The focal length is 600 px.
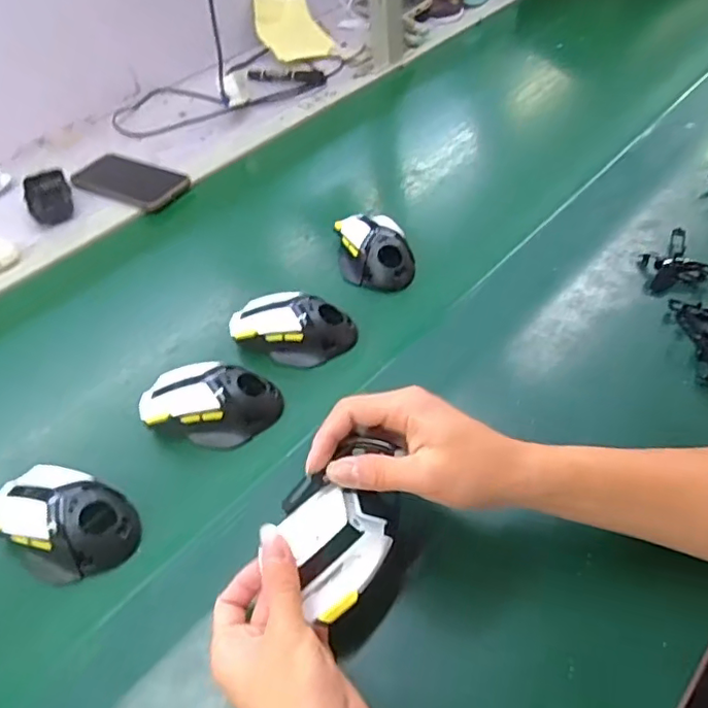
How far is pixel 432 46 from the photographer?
3.303 ft

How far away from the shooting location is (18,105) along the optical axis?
2.858 ft

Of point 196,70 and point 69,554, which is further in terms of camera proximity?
point 196,70

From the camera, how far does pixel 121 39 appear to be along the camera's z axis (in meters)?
0.901

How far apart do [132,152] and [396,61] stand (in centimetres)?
43.4

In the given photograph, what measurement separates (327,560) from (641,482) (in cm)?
19.8

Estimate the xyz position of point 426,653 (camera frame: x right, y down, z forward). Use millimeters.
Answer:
(46, 193, 393)

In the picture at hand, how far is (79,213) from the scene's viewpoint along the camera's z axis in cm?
73.1

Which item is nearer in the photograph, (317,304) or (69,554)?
(69,554)

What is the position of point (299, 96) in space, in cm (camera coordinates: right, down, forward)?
(-8.2, -38.2, 88.6)

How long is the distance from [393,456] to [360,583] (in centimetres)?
8.1

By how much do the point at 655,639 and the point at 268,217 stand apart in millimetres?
732

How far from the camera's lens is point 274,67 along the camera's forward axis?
0.956 metres

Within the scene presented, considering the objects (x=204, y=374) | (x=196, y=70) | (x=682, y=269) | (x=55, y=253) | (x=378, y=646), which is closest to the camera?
(x=378, y=646)

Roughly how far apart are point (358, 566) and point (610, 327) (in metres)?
0.392

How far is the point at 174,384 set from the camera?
509 millimetres

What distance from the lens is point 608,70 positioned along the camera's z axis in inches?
41.66

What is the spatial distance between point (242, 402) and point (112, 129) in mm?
587

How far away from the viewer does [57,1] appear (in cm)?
84.3

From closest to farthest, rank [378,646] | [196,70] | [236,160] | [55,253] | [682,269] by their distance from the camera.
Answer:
[378,646], [682,269], [55,253], [236,160], [196,70]

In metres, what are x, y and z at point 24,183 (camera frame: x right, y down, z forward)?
(-0.420, -0.217, 0.754)

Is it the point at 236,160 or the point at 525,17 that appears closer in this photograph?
the point at 236,160

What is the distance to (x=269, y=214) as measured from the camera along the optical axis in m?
0.922
